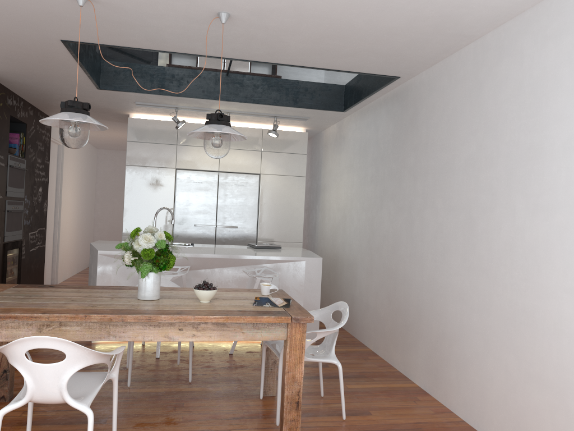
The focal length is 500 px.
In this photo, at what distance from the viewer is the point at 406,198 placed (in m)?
4.26

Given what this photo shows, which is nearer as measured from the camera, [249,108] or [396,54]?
[396,54]

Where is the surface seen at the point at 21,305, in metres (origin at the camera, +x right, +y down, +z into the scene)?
(-1.41, 0.47, 2.64)

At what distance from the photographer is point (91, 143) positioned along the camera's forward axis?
9800 millimetres

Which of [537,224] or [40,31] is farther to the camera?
[40,31]

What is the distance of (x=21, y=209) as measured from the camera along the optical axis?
600cm

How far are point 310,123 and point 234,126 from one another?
3.38 feet

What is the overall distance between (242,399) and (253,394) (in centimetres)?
12

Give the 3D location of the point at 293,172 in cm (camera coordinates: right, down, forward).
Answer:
(9, -60, 686)

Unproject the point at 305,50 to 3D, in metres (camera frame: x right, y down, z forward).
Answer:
(0.14, -1.22, 3.68)

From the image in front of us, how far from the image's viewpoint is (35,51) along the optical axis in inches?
159

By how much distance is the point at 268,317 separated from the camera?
105 inches

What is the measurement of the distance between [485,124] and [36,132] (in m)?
5.60

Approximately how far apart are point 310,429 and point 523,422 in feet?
3.89

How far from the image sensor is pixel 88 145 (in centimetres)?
976

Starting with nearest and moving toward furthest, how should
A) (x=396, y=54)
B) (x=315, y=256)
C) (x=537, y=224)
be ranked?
(x=537, y=224), (x=396, y=54), (x=315, y=256)

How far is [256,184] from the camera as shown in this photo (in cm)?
677

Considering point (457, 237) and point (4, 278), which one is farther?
point (4, 278)

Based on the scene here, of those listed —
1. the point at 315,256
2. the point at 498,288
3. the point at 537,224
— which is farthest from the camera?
the point at 315,256

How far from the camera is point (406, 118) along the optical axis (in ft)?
14.2

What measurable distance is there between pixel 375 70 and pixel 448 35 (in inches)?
36.0

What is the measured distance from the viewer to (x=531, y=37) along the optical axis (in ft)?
9.10

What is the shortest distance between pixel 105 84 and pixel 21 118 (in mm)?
1416
